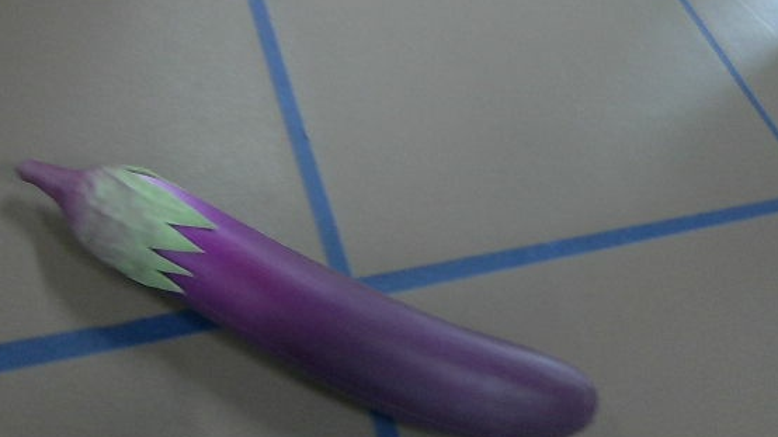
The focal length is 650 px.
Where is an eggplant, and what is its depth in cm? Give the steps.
Pixel: (430, 373)
Edges: (40, 189), (571, 433)
Size in pixels = √((571 - 40)² + (433 - 189)²) = 584 px
Real size ≈ 23.1 cm
Distance = focal length × real size / size in pixels = 650 × 23.1 / 584 = 25.7 cm
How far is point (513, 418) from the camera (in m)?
0.254
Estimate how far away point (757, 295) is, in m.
0.392
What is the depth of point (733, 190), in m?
0.439
